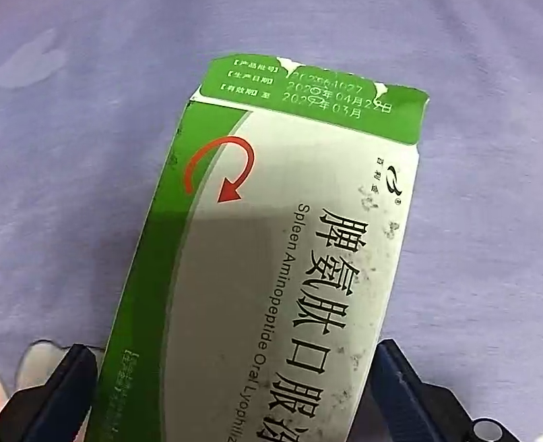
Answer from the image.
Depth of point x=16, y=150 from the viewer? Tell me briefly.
Point x=16, y=150 sits about 172 mm away.

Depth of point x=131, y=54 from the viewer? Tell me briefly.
Point x=131, y=54 sits about 176 mm away.

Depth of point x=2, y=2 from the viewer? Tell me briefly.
Point x=2, y=2 sits about 204 mm away.

